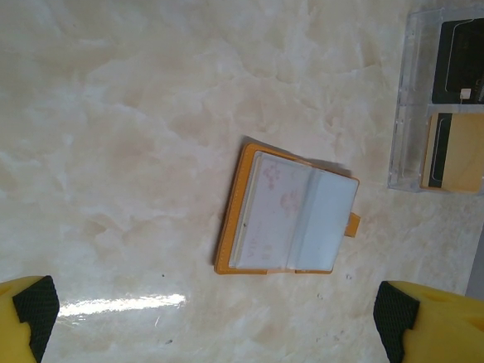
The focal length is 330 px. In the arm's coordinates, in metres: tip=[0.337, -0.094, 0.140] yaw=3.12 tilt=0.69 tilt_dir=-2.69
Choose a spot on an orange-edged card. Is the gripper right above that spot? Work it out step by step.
Orange-edged card: at (455, 152)
Going straight down, the gripper lands at: (89, 205)
Offset right in the image ≈ 0.381 m
Offset up in the image ≈ 0.017 m
Image right, in the arm's axes = (cos(yaw), sin(yaw)) = (cos(3.12), sin(3.12)) = (-1.000, 0.022)
Image up, in the arm's axes = (-sin(yaw), cos(yaw)) = (-0.022, -1.000)
Move = offset right × image right + offset up × image up = 0.381 × (-1.000, 0.022) + 0.017 × (-0.022, -1.000) = (-0.381, -0.009) m
Goal = tip + move = (0.337, -0.094) + (-0.381, -0.009) = (-0.044, -0.103) m
Distance to move = √((-0.381)² + (-0.009)²) = 0.381 m
Lined up (within 0.02 m)? 0.381 ≥ 0.02, so no
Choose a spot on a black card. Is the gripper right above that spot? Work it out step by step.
Black card: at (459, 61)
Going straight down, the gripper lands at: (89, 205)
Offset right in the image ≈ 0.376 m
Offset up in the image ≈ 0.115 m
Image right, in the arm's axes = (cos(yaw), sin(yaw)) = (cos(3.12), sin(3.12)) = (-1.000, 0.022)
Image up, in the arm's axes = (-sin(yaw), cos(yaw)) = (-0.022, -1.000)
Move = offset right × image right + offset up × image up = 0.376 × (-1.000, 0.022) + 0.115 × (-0.022, -1.000) = (-0.379, -0.107) m
Goal = tip + move = (0.337, -0.094) + (-0.379, -0.107) = (-0.042, -0.201) m
Distance to move = √((-0.379)² + (-0.107)²) = 0.394 m
Lined up (within 0.02 m)? 0.394 ≥ 0.02, so no
